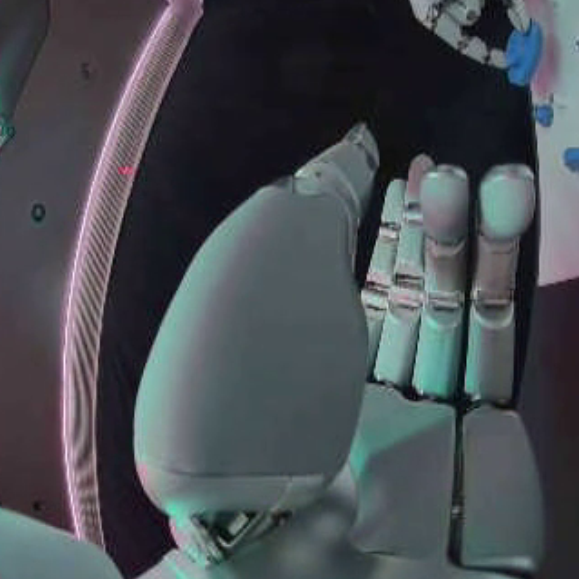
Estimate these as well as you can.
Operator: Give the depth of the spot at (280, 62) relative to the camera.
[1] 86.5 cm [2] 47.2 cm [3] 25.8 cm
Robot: 1
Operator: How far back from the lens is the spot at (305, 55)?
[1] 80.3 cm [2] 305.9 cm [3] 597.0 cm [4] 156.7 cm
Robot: 1
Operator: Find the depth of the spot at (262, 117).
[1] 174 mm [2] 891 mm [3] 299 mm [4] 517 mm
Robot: 2
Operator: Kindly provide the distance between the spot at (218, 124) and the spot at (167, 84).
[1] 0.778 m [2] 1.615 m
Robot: 1
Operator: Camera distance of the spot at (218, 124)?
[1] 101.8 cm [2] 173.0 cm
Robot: 1
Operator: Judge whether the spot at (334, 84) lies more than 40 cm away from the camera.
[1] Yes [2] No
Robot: 1
